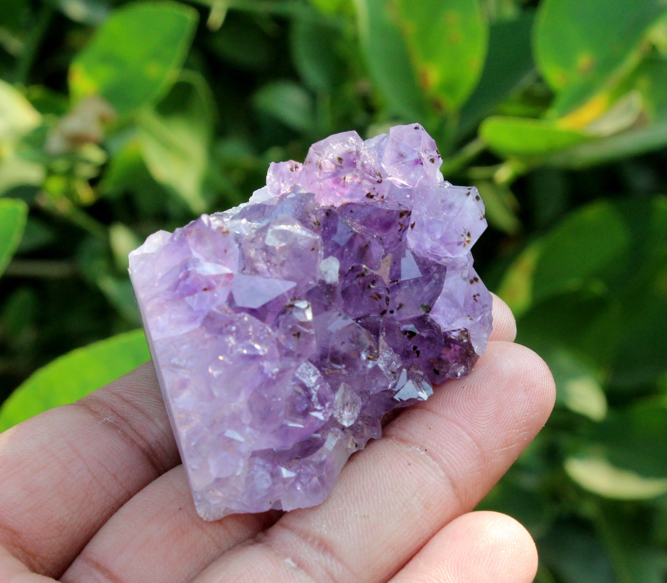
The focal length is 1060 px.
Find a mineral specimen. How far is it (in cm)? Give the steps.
Pixel: (311, 316)
Opposite edges: (186, 467), (439, 156)
Size in pixels = √((439 − 186)² + (467 − 156)²) = 401 px
Physical size ≈ 5.6 cm
Depth = focal length × physical size / size in pixels = 1060 × 5.6 / 401 = 14.8 cm
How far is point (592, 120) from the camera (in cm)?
18.9
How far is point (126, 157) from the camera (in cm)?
18.7
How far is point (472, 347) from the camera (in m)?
0.153
